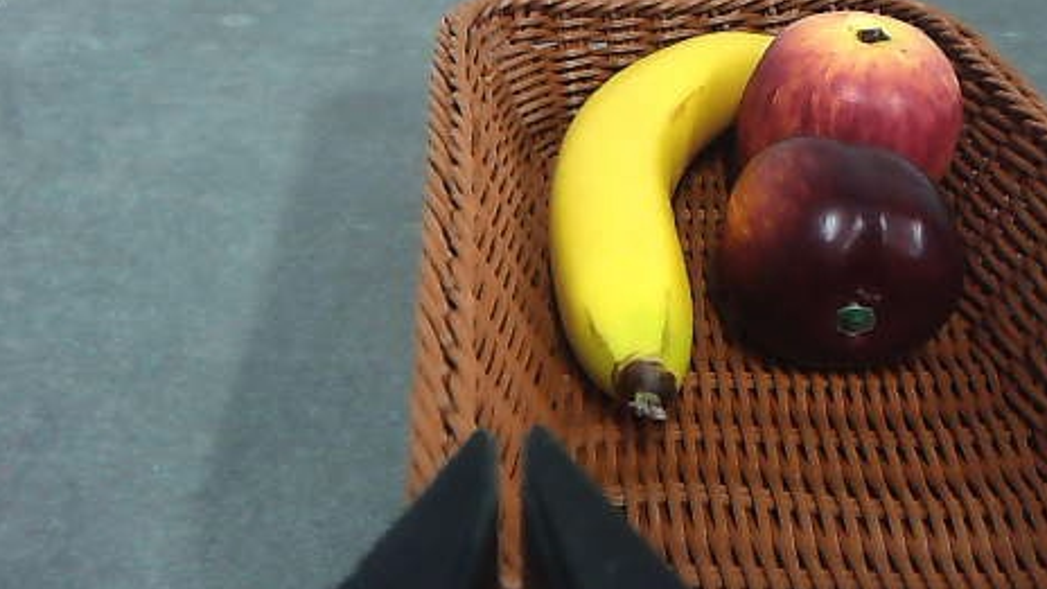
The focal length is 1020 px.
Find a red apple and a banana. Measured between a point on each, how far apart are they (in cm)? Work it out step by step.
Red apple: at (858, 77), depth ≈ 31.7 cm
Banana: at (626, 150), depth ≈ 32.1 cm
Difference across the image ≈ 7.4 cm
Depth difference = 32.1 − 31.7 = 0.4 cm
Straight-line distance = √(difference across the image² + depth difference²) = √(7.4² + 0.4²) = 7.4 cm
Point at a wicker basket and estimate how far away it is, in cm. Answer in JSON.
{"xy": [962, 533], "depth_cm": 24.9}
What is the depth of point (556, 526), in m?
0.096
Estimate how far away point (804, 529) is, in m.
0.248
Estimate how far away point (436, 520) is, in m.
0.098
